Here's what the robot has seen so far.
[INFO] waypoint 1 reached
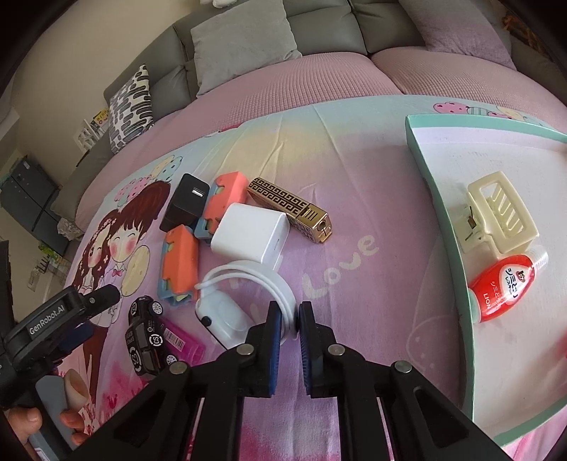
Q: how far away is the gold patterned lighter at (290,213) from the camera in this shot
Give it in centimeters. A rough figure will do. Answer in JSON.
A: {"value_cm": 14}
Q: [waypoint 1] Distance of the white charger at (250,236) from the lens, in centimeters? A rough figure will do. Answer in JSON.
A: {"value_cm": 14}
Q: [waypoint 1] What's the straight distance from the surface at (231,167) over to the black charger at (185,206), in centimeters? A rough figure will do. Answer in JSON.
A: {"value_cm": 9}
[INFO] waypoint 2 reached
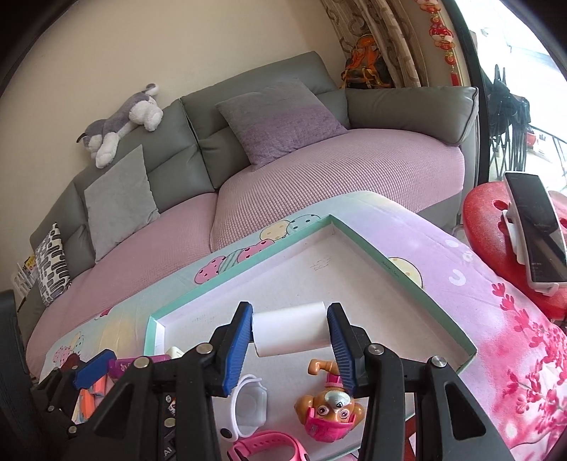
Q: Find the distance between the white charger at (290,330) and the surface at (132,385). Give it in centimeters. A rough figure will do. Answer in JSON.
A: {"value_cm": 8}
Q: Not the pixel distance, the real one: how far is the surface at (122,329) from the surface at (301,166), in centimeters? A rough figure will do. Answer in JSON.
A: {"value_cm": 58}
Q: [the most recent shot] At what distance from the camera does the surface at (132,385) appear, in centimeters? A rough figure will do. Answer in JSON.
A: {"value_cm": 5}
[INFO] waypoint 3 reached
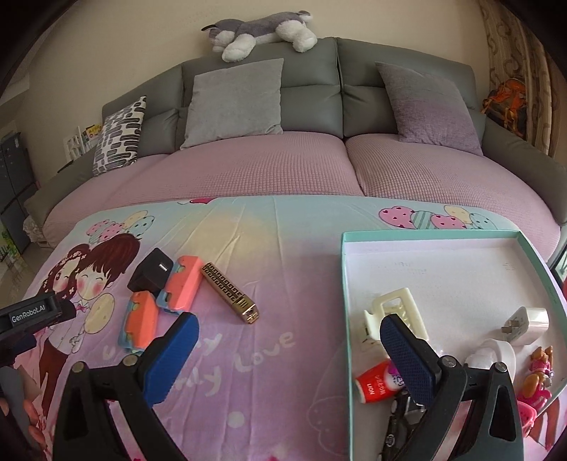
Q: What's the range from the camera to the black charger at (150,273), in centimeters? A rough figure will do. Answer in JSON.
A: {"value_cm": 19}
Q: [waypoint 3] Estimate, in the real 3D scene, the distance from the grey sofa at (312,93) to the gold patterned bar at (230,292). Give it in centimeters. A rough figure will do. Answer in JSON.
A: {"value_cm": 89}
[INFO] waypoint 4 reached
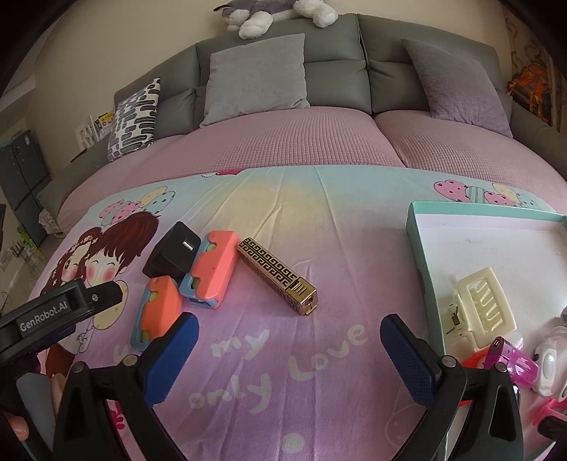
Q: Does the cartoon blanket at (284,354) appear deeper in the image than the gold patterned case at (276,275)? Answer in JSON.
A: {"value": false}
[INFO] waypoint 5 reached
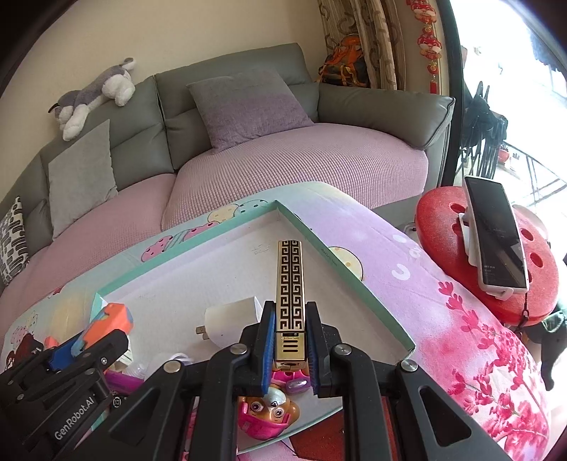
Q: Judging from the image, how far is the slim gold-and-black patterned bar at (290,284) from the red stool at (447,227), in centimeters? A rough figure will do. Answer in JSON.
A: {"value_cm": 26}
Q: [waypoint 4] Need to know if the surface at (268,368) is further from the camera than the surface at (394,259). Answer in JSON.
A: {"value": false}
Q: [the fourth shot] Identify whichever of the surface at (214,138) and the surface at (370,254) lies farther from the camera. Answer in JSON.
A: {"value": "surface at (214,138)"}
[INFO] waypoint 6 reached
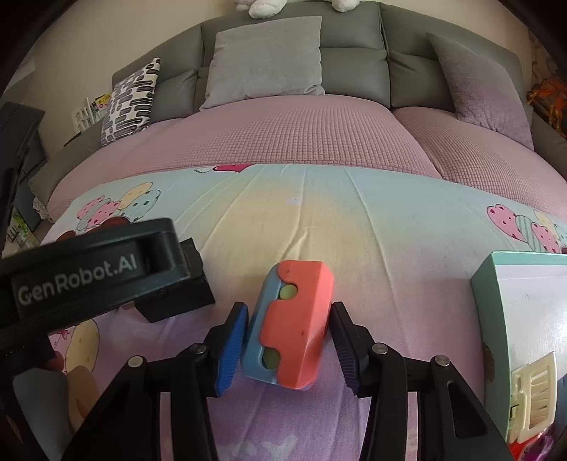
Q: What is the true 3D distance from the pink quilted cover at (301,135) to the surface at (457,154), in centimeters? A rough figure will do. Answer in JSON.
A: {"value_cm": 29}
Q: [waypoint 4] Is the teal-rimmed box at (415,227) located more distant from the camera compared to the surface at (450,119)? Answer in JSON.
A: {"value": false}
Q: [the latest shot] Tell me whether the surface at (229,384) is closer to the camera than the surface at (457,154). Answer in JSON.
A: {"value": true}
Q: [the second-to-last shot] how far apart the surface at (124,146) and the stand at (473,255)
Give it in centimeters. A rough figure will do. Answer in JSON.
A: {"value_cm": 114}
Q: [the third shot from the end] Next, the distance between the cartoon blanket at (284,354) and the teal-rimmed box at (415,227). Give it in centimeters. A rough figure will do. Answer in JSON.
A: {"value_cm": 13}
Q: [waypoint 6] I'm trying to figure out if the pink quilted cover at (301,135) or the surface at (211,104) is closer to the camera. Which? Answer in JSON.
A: {"value": "pink quilted cover at (301,135)"}
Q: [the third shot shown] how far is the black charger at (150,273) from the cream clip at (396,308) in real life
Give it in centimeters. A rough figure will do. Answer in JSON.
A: {"value_cm": 23}
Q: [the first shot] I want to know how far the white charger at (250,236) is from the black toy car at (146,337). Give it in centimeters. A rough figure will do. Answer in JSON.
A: {"value_cm": 11}
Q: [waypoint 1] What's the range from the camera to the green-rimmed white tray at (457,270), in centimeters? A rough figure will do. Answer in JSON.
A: {"value_cm": 9}
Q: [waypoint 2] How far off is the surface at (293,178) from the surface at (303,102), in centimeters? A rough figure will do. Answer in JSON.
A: {"value_cm": 47}
